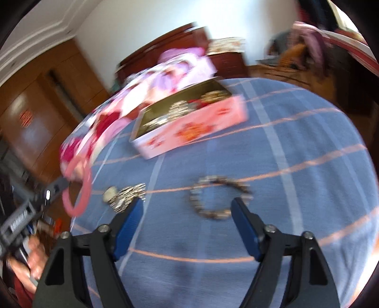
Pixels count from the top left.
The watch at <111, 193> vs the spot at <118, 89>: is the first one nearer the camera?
Yes.
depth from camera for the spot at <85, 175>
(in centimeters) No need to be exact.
13 cm.
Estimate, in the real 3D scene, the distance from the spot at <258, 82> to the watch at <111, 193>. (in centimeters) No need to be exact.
40 cm.
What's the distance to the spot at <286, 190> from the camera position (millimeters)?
122 mm.
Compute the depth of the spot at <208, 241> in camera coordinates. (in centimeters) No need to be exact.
13 cm.
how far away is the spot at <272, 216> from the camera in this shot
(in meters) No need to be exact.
0.11 m.
